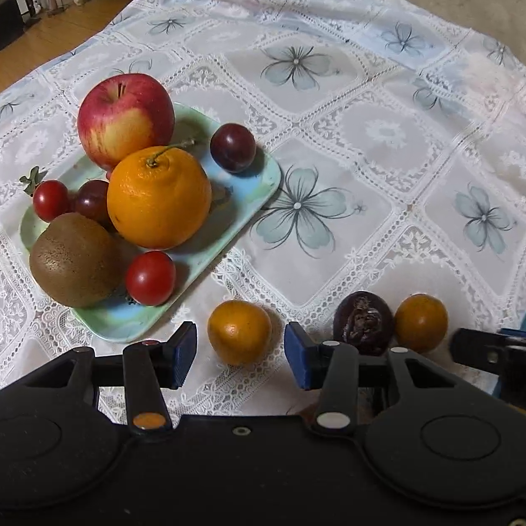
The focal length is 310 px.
Operator: Would sliding the small orange tangerine @ (239, 331) a little rightward in the image bring it nearer to the red-and-yellow apple?
Robot: no
Operator: If I add a logo on one half, which half makes it overlap the dark wrinkled round fruit @ (363, 328), left or right?
Robot: right
Operator: If a robot mixed up left and right and fetched what it thought was the right one of the brown fuzzy kiwi and the dark wrinkled round fruit @ (363, 328) in this image, which would it bring, the dark wrinkled round fruit @ (363, 328) or the brown fuzzy kiwi?
Robot: the brown fuzzy kiwi
Operator: Which edge should a side-to-side scan start from, left or right, if the small orange tangerine @ (239, 331) is meant to come ahead of the brown fuzzy kiwi?
Robot: right
Operator: Would the right arm have the shorter reach to the red-and-yellow apple, if arms stood at the photo's left and right edges?
Robot: no
